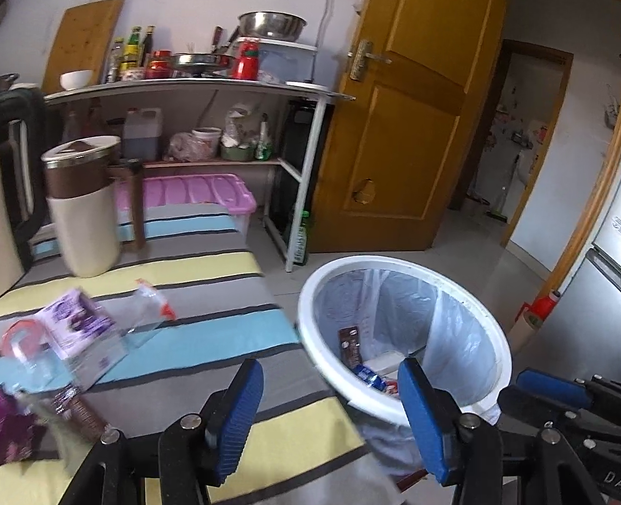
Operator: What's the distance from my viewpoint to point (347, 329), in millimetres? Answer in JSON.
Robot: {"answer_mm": 367}
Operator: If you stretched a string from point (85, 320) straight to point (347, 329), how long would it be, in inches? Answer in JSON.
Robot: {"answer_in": 11.9}
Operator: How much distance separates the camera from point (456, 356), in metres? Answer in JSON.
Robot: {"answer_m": 0.324}
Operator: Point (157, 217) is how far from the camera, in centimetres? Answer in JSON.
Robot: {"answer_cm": 37.6}
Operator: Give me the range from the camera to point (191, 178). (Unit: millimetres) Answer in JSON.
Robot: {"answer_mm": 1072}
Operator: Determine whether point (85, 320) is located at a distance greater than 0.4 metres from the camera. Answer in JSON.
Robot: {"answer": false}
